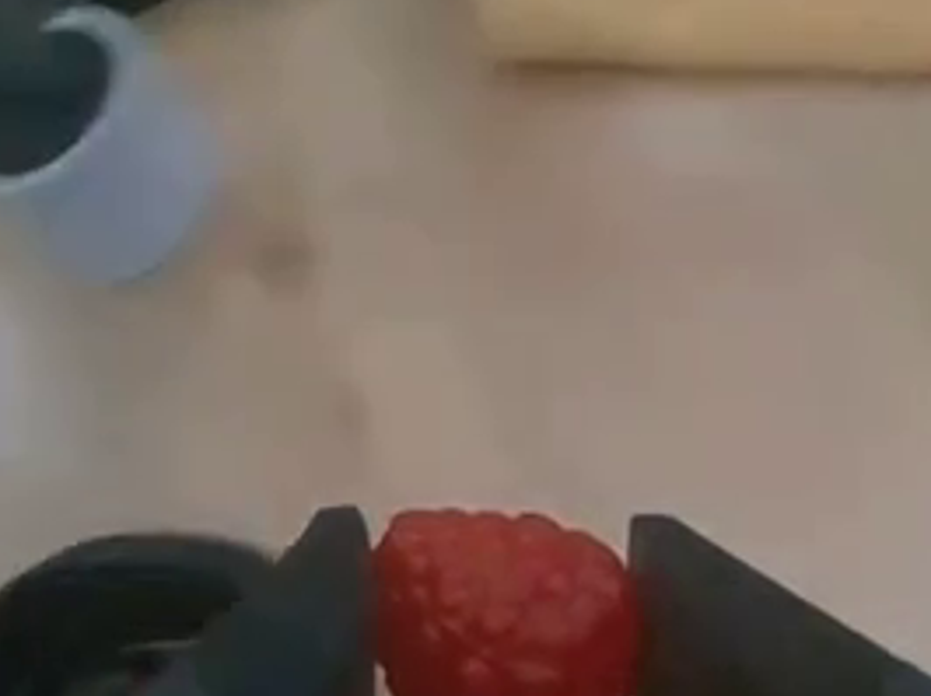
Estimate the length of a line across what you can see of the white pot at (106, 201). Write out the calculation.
Real size: about 9.1 cm
Edges: (17, 225), (168, 74)
Apparent size = sqrt((168 - 17)^2 + (225 - 74)^2) = 214 px
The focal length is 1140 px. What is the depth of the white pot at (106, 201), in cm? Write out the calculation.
Depth = focal length * real size / apparent size = 1140 * 9.1 / 214 = 48.5 cm
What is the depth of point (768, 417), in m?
0.373
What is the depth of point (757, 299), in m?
0.393
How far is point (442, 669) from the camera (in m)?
0.099
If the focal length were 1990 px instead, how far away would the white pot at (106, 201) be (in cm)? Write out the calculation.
Depth = focal length * real size / apparent size = 1990 * 9.1 / 214 = 84.6 cm
